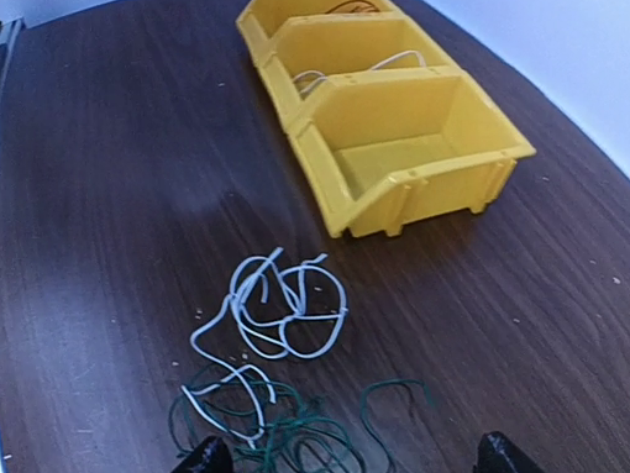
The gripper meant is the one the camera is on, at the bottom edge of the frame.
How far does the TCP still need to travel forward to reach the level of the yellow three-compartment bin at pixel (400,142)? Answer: 0.360 m
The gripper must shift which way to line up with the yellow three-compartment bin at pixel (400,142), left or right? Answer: right
